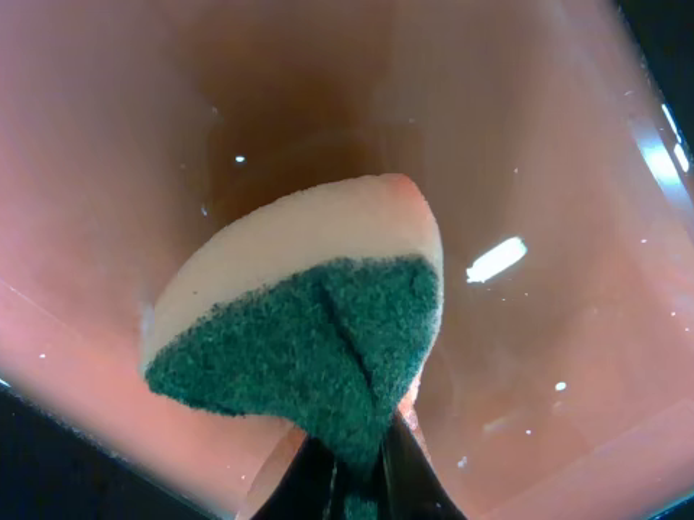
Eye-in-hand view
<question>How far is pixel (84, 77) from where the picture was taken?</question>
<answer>Approx. 9.7 cm.</answer>
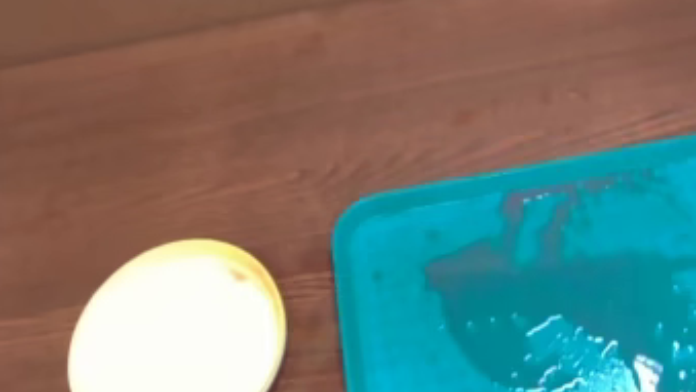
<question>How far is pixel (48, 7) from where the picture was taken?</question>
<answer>Approx. 81.1 cm.</answer>
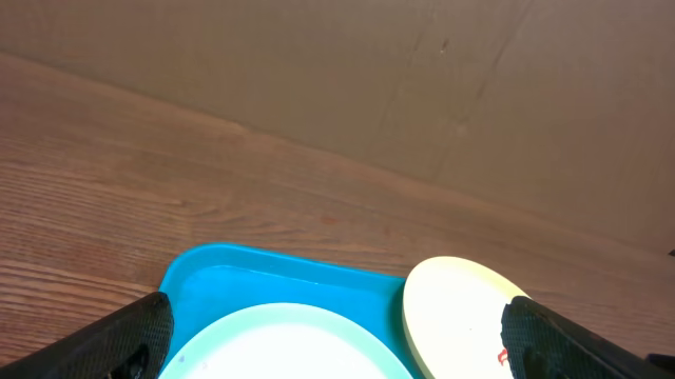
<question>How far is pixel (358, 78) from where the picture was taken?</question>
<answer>Approx. 57.2 cm.</answer>
